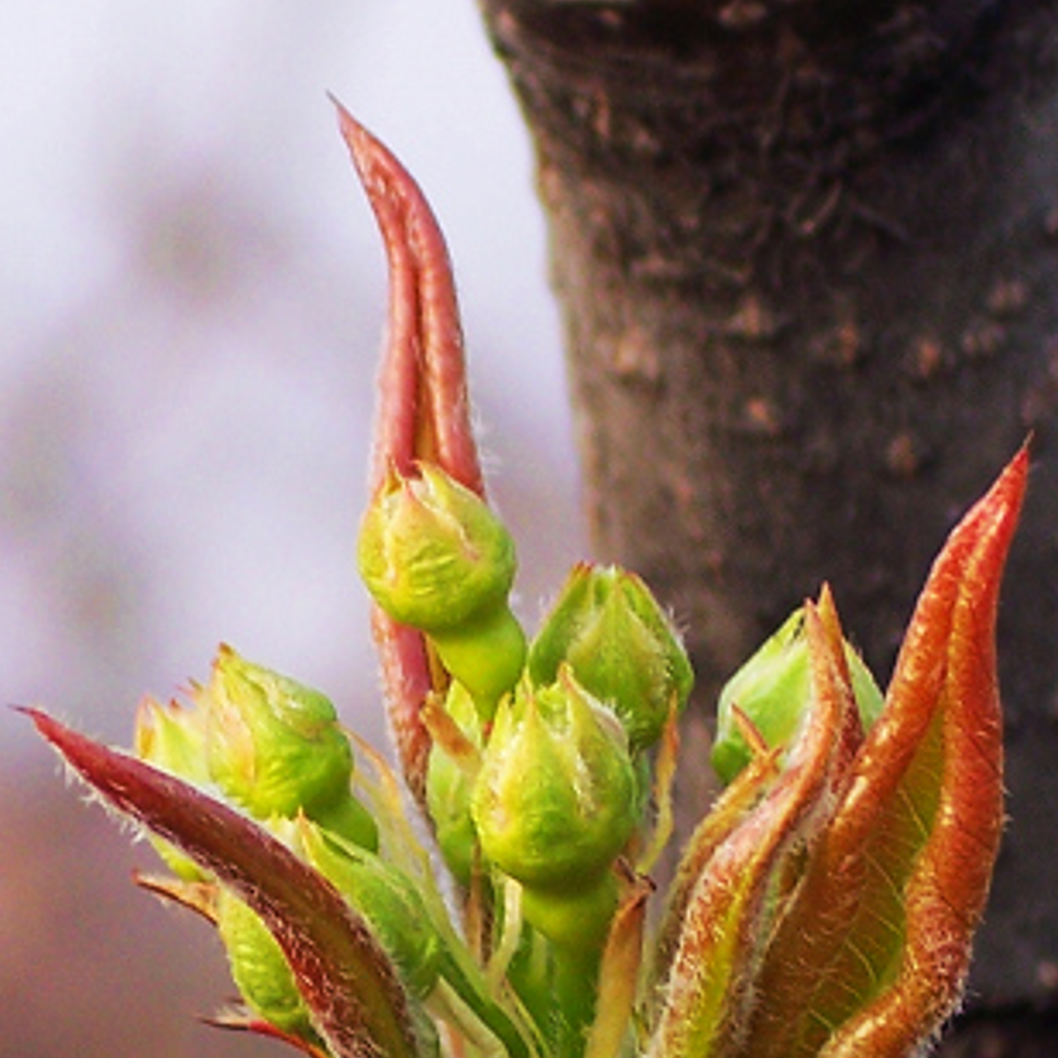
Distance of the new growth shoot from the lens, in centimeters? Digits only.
9.9
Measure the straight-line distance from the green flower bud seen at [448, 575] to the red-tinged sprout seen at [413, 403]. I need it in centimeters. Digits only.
1.2
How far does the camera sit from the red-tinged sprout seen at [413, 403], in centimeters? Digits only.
11.1
